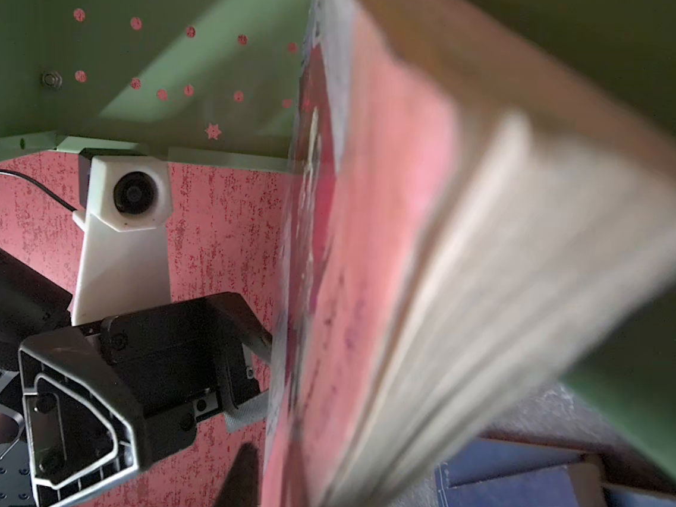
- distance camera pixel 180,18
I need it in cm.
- 22.0 centimetres
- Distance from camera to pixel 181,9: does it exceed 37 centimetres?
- no
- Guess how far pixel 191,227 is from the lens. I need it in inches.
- 24.0 inches
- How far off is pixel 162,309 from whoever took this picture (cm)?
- 19.4 centimetres
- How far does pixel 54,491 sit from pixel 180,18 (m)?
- 0.229 metres
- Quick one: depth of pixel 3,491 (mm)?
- 235 millimetres
